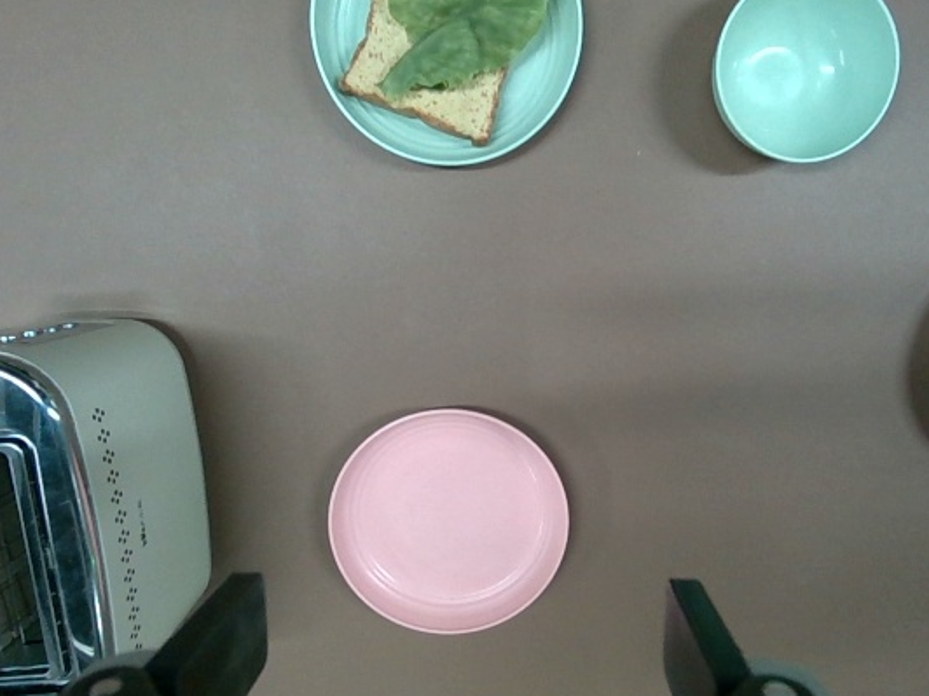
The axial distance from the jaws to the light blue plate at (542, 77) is 37.0cm.
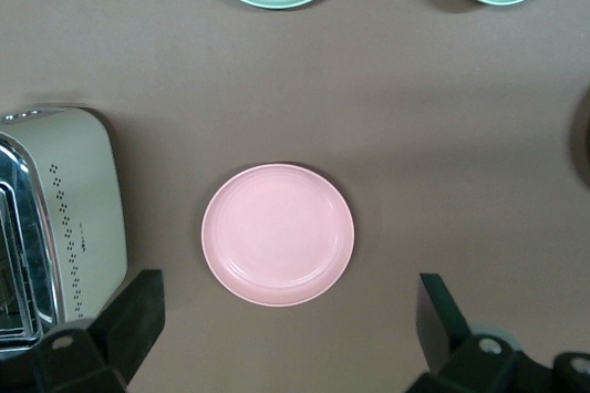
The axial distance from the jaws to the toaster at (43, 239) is 21.6cm.
